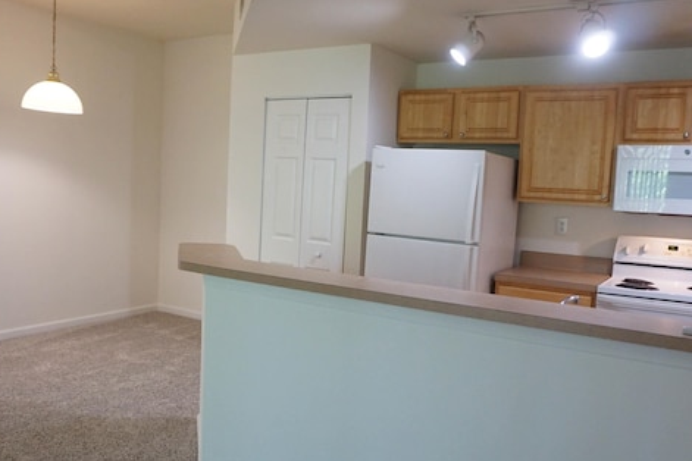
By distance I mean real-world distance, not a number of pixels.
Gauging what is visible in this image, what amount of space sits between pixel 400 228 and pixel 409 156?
0.45 meters

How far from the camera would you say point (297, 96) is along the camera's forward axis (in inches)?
170

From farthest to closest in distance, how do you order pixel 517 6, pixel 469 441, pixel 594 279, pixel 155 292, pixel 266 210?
pixel 155 292 → pixel 266 210 → pixel 594 279 → pixel 517 6 → pixel 469 441

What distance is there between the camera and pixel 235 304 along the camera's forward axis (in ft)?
7.93

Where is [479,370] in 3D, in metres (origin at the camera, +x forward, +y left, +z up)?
(1.90, -0.42, -0.45)

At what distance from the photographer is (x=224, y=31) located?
5100 millimetres

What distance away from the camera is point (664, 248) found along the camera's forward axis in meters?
3.76

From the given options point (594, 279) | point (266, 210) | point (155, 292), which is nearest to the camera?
point (594, 279)

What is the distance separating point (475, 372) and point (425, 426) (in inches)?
10.7

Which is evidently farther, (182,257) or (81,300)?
(81,300)

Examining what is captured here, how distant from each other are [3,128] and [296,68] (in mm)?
2249

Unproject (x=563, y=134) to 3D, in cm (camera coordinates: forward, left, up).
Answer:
(373, -134, 59)

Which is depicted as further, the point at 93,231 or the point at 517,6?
the point at 93,231

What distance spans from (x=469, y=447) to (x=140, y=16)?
4183 mm

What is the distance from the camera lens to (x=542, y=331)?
179 centimetres

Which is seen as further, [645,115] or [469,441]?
[645,115]

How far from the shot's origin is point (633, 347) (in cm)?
169

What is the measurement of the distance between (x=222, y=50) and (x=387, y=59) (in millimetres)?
1782

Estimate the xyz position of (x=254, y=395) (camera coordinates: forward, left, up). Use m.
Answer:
(2.39, 0.37, -0.67)

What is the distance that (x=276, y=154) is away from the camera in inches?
175

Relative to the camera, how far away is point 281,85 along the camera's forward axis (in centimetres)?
440

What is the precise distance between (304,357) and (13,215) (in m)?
3.40

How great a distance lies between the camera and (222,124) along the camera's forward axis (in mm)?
5286
